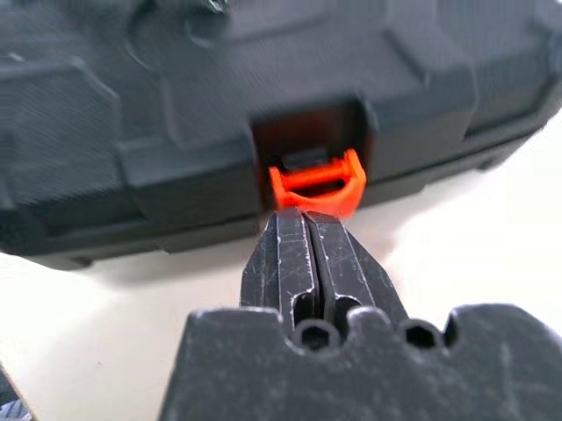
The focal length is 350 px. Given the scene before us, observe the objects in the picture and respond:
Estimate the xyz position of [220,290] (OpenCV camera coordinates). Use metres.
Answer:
(-0.021, 0.030, 0.127)

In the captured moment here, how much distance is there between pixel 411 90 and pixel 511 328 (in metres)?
0.074

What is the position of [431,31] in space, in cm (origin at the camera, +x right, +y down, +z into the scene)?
(5.0, -5.8, 11.3)

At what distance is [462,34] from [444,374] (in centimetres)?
11.1

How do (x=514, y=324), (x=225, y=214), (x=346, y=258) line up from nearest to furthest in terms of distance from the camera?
(x=514, y=324) < (x=346, y=258) < (x=225, y=214)

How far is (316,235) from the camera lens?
78mm

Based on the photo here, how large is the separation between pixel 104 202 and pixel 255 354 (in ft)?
0.245

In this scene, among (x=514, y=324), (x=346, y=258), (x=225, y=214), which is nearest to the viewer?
(x=514, y=324)

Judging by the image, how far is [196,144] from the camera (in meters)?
0.096

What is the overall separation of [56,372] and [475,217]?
0.163 meters

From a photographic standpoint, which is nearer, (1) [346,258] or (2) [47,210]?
(1) [346,258]

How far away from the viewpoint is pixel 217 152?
0.314 feet

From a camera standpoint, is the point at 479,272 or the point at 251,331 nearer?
the point at 251,331

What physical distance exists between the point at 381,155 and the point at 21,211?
10.7 centimetres

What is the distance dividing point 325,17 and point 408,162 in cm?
5.8

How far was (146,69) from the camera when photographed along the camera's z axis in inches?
4.39

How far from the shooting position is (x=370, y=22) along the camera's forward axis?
0.382 feet

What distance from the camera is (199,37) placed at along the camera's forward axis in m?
0.117

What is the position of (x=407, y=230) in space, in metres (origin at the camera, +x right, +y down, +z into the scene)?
(0.051, 0.009, 0.135)

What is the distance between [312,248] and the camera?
74mm

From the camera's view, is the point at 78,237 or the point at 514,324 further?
the point at 78,237

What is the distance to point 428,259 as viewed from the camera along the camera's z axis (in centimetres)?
13.0

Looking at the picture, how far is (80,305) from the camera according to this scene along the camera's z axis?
0.126 m
